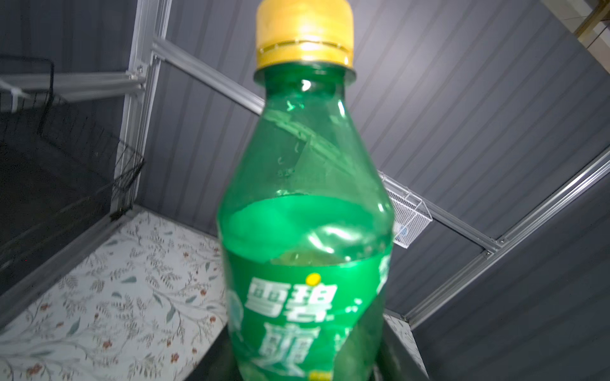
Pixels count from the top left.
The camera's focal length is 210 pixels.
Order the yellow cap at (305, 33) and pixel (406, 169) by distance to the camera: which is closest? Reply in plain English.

Of pixel (406, 169) and the yellow cap at (305, 33), the one nearer the lens is the yellow cap at (305, 33).

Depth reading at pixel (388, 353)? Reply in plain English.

Looking through the camera, pixel (388, 353) is about 2.6 inches away.

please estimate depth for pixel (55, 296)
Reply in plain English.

As far as I can tell, pixel (55, 296) is 17.3 inches from the camera.

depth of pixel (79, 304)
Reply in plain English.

The depth of pixel (79, 304) is 17.6 inches.

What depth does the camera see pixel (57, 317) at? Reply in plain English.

From the lens, pixel (57, 317) is about 16.4 inches away.

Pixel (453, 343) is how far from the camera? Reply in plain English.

From the lens, pixel (453, 343) is about 30.8 inches away.

